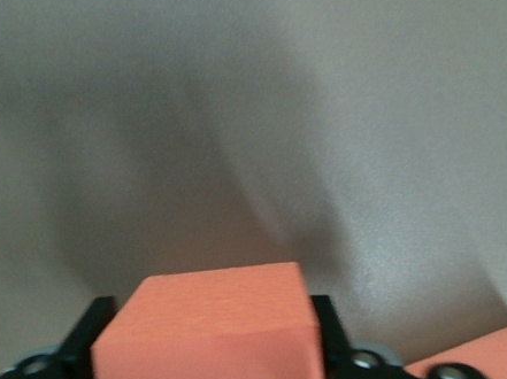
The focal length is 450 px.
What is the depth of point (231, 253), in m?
0.17
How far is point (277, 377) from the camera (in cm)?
11.2
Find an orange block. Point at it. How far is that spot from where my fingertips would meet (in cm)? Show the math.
Where the fingertips would meet: pixel (213, 311), depth ≈ 16.4 cm
Orange block: pixel (208, 346), depth ≈ 11.2 cm
Forward = object depth - fingertip depth = 11.2 - 16.4 = -5.2 cm
Right of the fingertips ≈ 0.2 cm
Down from the fingertips ≈ -1.0 cm
Total distance = √(forward² + right² + down²) = √((-5.2)² + 0.2² + (-1.0)²) = 5.3 cm
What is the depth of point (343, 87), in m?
0.17
